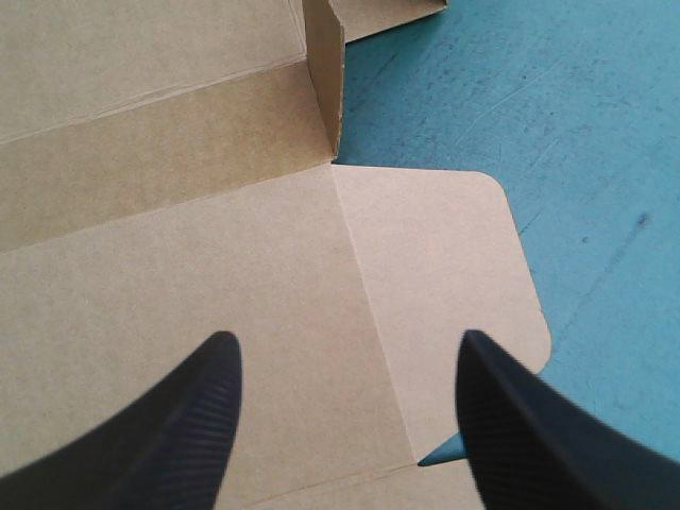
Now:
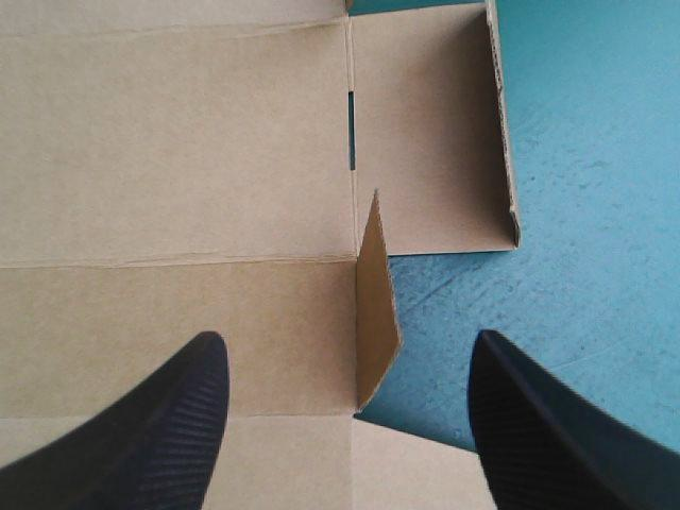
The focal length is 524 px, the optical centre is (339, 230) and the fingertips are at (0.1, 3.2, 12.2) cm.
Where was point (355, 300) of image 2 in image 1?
[313, 86]
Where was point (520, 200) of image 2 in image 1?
out of view
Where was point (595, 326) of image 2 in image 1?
[531, 56]
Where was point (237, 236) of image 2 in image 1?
[193, 67]
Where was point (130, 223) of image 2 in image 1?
[91, 82]
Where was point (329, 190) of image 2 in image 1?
[267, 6]
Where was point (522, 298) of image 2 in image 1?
[462, 51]
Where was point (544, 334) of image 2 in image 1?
[488, 75]
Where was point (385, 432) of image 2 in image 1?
[363, 170]
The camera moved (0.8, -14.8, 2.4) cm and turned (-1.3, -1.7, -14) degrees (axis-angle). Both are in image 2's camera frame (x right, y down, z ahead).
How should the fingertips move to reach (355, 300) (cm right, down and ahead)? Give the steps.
In image 1: (313, 86)
Lens distortion: small
Without the rotation = (313, 86) rotated by (1.3, 1.7, 14) degrees = (366, 73)
Shift in y = 73 - 300 = -227 px
Pixels from centre = 73 - 230 = -157 px
Depth = (focal length * move down - pixels from centre * move ahead) / shift = (524 * (-14.8) - (-157) * 2.4) / (-227) = (-7755.2 - (-376.8)) / (-227) = -7378.4 / (-227) = 32.5 cm
Right of the camera = (x - centre x) * depth / focal length = (355 - 339) * 32.5 / 524 = 1.0 cm
Down from the camera = (y - centre y) * depth / focal length = (300 - 230) * 32.5 / 524 = 4.3 cm
Offset = (right, down, depth) - fingertips = (1.0, 4.3, 32.5) - (0.1, 3.2, 12.2) = (0.9, 1.1, 20.3) cm
Between the fingers? no
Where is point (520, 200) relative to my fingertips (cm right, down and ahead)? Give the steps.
In image 1: out of view, so can't triangulate
Depth ~ 34.3 cm
Right of the camera = (x - centre x) * depth / focal length = (520 - 339) * 34.3 / 524 = 11.8 cm
Down from the camera = (y - centre y) * depth / focal length = (200 - 230) * 34.3 / 524 = -2.0 cm
Offset = (right, down, depth) - fingertips = (11.8, -2.0, 34.3) - (0.1, 3.2, 12.2) = (11.7, -5.2, 22.1) cm
Between the fingers? no
